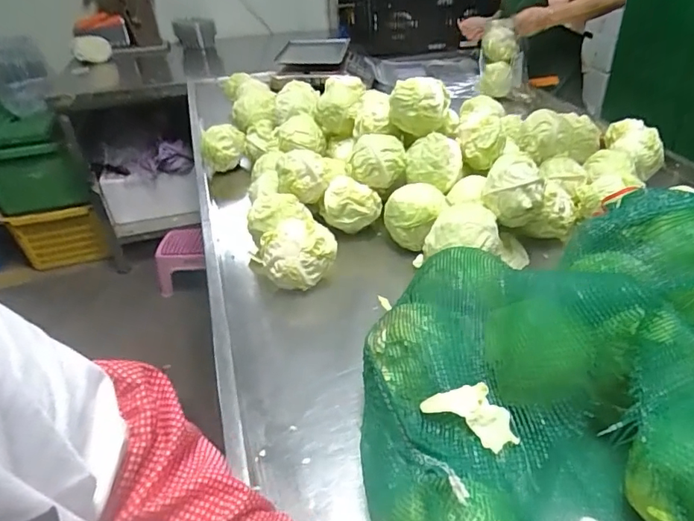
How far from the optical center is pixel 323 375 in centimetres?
71.4

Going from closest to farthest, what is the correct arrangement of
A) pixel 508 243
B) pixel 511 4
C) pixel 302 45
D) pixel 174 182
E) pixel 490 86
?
pixel 508 243
pixel 511 4
pixel 490 86
pixel 302 45
pixel 174 182

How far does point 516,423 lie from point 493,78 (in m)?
1.140

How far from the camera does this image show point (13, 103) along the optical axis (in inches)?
75.59

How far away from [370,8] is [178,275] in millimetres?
1248

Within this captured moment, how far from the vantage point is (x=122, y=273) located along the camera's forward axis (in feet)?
7.068

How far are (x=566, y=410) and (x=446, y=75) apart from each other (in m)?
1.384

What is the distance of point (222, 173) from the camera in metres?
1.223

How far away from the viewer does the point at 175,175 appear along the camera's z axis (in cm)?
205.1

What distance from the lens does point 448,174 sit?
0.921m

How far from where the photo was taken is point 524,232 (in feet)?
2.923

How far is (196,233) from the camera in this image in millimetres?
2089

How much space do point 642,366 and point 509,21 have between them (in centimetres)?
100.2

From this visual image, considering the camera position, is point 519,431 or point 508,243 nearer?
point 519,431

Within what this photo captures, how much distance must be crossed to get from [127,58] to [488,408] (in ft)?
6.937

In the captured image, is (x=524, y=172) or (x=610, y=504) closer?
(x=610, y=504)

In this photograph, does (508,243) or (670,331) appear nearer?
(670,331)

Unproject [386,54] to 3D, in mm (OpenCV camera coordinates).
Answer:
(152, -772, 1863)

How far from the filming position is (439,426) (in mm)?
507

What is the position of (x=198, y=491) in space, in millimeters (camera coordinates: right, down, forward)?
(-94, 148, 329)

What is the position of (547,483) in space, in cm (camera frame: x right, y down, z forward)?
(22.4, 24.8, 53.5)

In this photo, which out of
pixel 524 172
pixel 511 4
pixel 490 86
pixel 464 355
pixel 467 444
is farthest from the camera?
pixel 490 86

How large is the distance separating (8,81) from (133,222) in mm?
628
